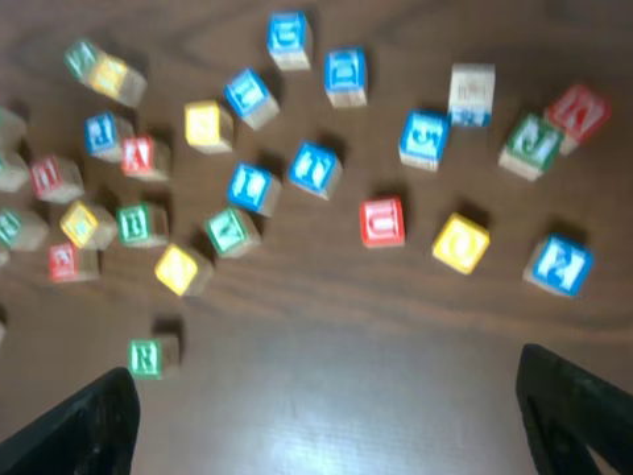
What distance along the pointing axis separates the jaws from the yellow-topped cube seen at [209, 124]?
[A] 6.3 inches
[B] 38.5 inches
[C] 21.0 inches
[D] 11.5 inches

[D] 11.5 inches

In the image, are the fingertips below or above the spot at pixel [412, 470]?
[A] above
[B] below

[A] above

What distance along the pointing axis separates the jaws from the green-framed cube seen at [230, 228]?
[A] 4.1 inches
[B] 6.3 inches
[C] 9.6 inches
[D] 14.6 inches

[C] 9.6 inches

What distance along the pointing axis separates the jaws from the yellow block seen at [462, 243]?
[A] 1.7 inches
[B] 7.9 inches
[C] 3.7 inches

[B] 7.9 inches

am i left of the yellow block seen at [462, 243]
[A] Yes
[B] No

[A] Yes

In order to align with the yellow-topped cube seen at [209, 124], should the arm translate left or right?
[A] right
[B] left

[B] left

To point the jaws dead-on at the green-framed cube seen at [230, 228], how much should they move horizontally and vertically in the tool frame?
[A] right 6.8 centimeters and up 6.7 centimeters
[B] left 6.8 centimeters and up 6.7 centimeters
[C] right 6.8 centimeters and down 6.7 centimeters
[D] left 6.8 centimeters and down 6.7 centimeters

[D] left 6.8 centimeters and down 6.7 centimeters

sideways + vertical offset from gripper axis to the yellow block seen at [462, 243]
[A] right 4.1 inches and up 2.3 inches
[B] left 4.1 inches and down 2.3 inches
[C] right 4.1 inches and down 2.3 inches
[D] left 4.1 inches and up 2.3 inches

[C] right 4.1 inches and down 2.3 inches

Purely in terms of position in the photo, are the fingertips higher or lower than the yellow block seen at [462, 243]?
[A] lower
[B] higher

[A] lower

